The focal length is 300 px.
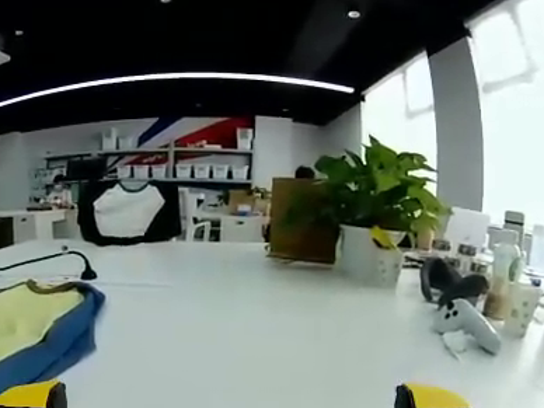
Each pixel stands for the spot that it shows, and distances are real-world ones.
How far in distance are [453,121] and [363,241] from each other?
7.568 feet

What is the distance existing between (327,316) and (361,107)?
173.05 inches

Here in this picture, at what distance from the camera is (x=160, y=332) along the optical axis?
0.342 meters

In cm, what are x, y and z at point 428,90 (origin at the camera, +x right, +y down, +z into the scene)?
(168.6, -126.6, 269.2)

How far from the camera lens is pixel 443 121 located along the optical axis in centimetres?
241.3

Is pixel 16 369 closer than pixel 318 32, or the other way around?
pixel 16 369

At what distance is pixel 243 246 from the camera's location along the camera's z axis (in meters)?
1.121

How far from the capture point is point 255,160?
5317 mm

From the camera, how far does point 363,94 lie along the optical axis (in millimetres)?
4129

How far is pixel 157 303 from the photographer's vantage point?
44.8 centimetres

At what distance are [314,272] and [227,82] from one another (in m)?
4.376

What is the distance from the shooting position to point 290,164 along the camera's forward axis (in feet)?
17.777

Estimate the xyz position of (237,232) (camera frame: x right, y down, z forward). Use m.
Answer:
(-0.347, 0.283, 2.971)

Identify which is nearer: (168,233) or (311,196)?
(311,196)

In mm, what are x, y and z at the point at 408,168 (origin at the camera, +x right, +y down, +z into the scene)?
(322, -92, 644)

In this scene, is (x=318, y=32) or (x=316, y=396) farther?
(x=318, y=32)

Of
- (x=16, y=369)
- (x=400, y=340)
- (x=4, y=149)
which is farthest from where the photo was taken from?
(x=4, y=149)

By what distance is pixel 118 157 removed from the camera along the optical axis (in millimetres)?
5001

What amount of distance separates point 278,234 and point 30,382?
799 millimetres

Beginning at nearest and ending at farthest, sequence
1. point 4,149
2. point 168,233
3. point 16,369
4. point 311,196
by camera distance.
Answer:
point 16,369 → point 311,196 → point 168,233 → point 4,149

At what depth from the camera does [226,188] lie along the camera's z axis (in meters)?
5.136

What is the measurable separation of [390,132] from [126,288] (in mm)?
3697

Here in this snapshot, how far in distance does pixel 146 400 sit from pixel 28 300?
13.24 inches
